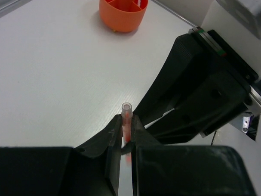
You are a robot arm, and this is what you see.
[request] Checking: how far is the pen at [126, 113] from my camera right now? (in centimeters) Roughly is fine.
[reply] about 13 centimeters
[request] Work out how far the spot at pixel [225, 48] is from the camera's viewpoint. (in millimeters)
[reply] about 121 millimeters
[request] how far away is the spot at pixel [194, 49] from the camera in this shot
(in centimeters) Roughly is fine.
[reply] about 12 centimeters
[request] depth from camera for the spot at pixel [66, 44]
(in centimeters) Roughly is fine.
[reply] about 49 centimeters
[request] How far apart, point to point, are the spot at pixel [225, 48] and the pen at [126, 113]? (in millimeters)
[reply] about 87 millimeters
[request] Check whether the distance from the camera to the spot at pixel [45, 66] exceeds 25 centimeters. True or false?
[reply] true
